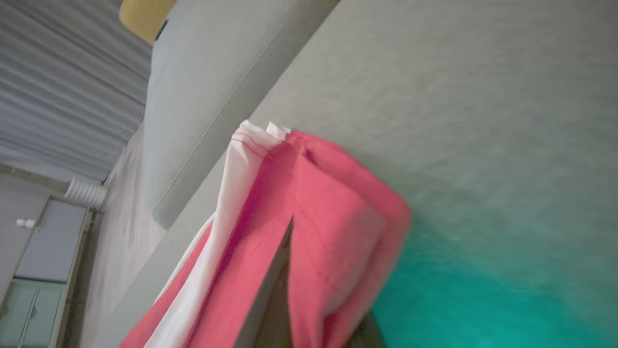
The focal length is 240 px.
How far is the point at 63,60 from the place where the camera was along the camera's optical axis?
2.401 meters

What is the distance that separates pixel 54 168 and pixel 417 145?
411.5cm

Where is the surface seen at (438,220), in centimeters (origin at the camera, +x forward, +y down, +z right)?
(8.6, 1.0, 4.7)

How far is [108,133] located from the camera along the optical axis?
2974 millimetres

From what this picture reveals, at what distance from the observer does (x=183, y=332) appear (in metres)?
0.122

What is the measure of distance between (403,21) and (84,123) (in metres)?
3.928

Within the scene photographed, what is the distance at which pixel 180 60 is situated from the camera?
0.615 meters

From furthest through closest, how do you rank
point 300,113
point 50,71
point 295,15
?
point 50,71 > point 295,15 > point 300,113

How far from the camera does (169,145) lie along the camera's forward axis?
0.453m

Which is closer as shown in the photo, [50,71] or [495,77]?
[495,77]

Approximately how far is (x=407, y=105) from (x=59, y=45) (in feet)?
12.347

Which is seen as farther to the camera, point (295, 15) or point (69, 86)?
point (69, 86)

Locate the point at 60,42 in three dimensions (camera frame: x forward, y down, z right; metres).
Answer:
(2.308, -1.571, -2.596)

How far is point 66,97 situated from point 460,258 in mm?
3931

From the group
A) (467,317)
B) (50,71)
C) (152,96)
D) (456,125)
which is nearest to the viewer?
(467,317)

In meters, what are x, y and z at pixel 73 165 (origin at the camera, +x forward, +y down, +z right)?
(2.979, -0.363, -3.057)

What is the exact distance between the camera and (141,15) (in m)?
1.901

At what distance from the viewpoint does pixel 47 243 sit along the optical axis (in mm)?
1874

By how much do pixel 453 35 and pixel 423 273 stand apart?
0.365ft

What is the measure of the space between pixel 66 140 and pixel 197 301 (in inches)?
158.29

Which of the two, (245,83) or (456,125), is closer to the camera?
(456,125)

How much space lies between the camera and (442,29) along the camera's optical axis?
116 mm

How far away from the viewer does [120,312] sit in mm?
268
